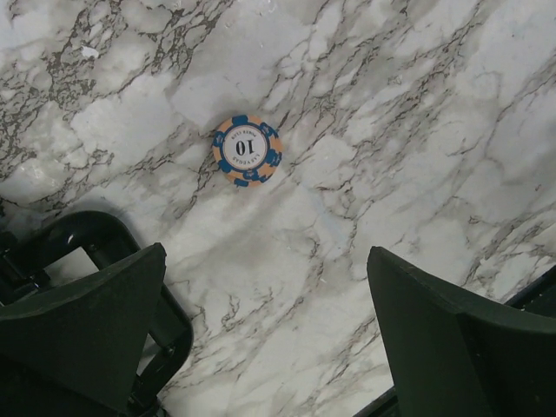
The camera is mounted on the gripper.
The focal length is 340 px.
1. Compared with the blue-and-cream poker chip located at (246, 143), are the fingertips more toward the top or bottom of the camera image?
bottom
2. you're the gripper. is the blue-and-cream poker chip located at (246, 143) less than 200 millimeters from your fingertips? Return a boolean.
true
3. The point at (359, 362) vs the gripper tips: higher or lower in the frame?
lower
